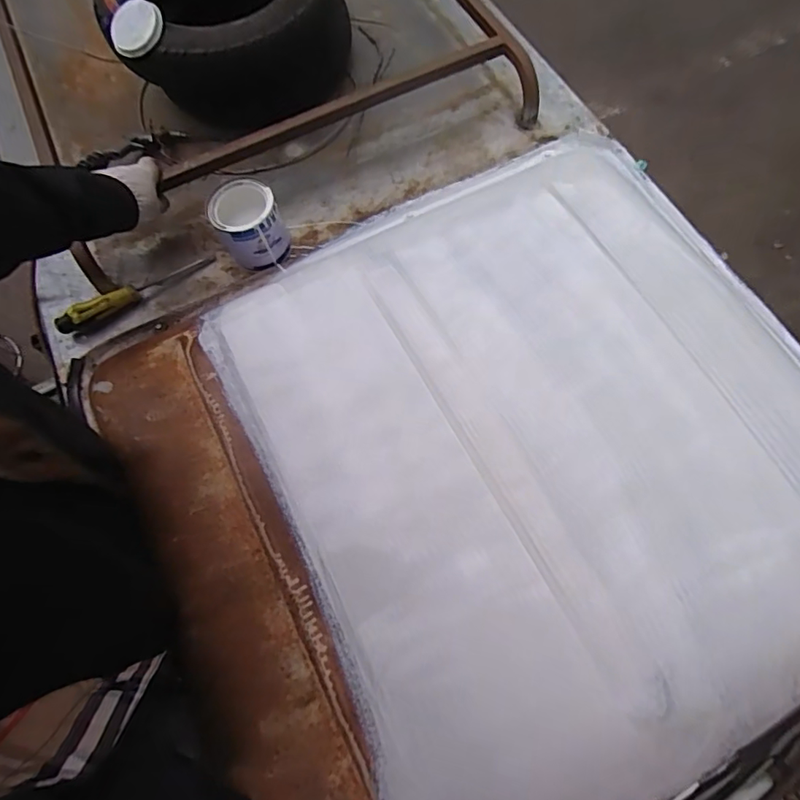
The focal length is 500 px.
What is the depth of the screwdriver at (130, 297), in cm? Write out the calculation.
Edge pixels: (55, 319), (211, 264)
Actual span across the line of sight ≈ 23.1 cm
Span in the image = √((211 − 55)² + (319 − 264)²) = 165 px
Depth = focal length × actual span / span in the image = 500 × 23.1 / 165 = 70.0 cm
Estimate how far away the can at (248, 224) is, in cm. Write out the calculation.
Edge pixels: (230, 180), (266, 268)
Actual span across the line of sight ≈ 13.2 cm
Span in the image = √((266 − 230)² + (268 − 180)²) = 95 px
Depth = focal length × actual span / span in the image = 500 × 13.2 / 95 = 69.5 cm
